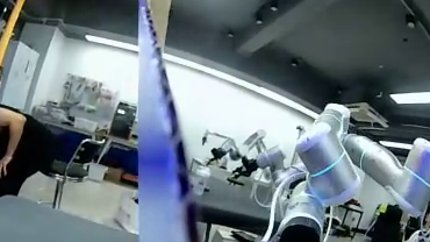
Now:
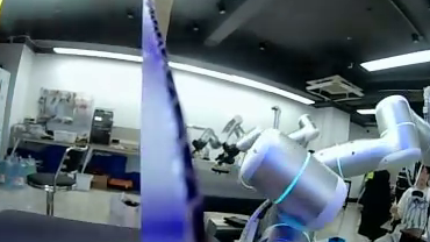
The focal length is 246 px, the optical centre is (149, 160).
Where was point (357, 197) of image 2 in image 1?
[366, 229]
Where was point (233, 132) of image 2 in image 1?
[254, 145]
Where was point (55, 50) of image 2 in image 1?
[86, 37]
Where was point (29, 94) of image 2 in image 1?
[55, 78]
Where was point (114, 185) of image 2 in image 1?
[127, 180]
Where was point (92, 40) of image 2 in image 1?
[125, 32]
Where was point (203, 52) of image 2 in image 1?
[235, 60]
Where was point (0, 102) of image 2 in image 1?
[25, 82]
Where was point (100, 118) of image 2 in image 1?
[123, 111]
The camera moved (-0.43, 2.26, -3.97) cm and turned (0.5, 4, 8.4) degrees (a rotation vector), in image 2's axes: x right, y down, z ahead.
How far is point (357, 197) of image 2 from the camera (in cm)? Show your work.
Same point in image 1: (366, 229)
Lens distortion: too large to triangulate
Depth ≈ 524.4 cm
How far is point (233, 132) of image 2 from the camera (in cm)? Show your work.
Same point in image 1: (254, 145)
Lens distortion: too large to triangulate
Depth ≈ 228.9 cm
